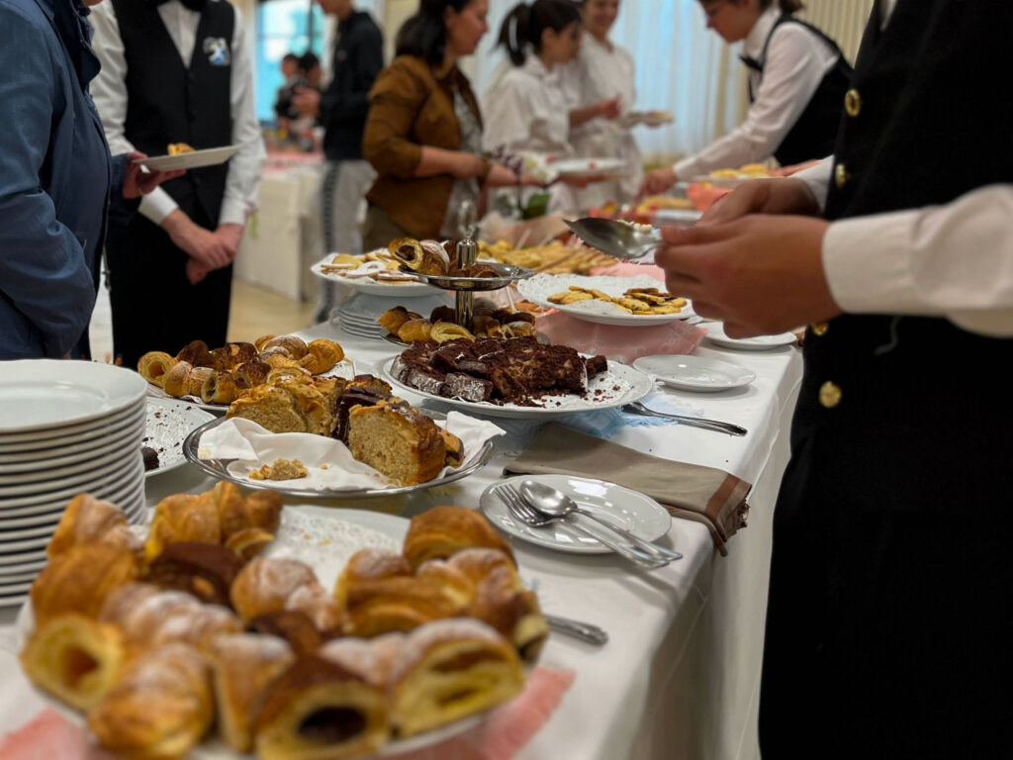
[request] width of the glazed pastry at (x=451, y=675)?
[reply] 0.2 ft
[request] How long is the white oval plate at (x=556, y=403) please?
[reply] 1.1 ft
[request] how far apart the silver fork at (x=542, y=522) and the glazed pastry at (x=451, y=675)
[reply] 1.2 ft
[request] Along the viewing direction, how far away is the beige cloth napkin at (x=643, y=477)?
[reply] 4.8 ft
